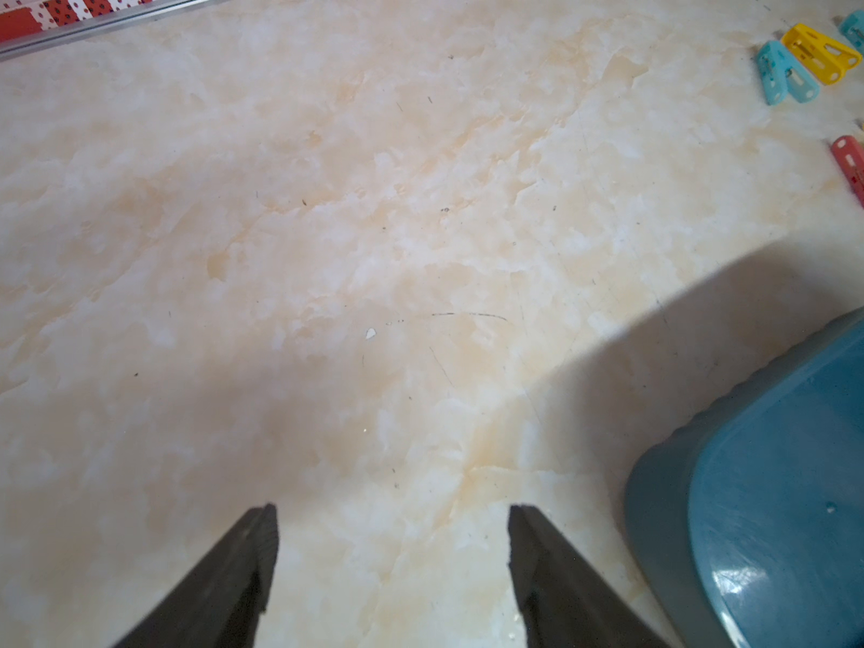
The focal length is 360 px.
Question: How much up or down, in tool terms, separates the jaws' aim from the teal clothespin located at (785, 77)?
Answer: up by 4.7 in

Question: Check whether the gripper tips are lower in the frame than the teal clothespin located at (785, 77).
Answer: yes

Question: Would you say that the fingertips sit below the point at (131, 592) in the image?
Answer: no

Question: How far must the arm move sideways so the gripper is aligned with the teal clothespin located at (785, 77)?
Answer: right by 12.3 in

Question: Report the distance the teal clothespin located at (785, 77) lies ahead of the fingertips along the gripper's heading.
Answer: about 10.8 in

